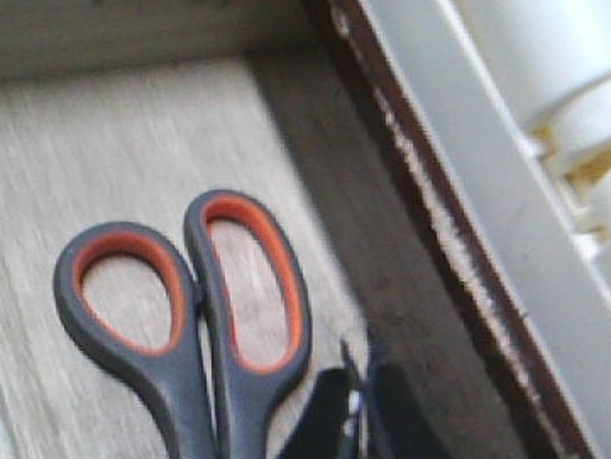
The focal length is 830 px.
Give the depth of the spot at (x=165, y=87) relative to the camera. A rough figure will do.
Looks like 31 centimetres.
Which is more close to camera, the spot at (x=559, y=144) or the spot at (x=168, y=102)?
Closer: the spot at (x=559, y=144)
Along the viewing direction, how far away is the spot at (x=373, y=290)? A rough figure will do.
The camera is 29 centimetres from the spot at (x=373, y=290).
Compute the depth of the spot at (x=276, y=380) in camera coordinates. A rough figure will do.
26 centimetres.
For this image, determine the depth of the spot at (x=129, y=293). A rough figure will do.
I'd say 26 centimetres.
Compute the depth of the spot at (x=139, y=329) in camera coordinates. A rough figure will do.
26 centimetres from the camera.
